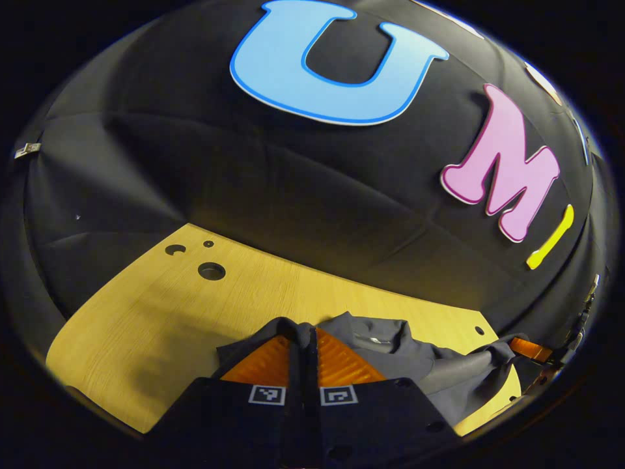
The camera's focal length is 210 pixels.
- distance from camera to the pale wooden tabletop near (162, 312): 0.23 meters
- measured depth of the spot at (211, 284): 0.34 meters
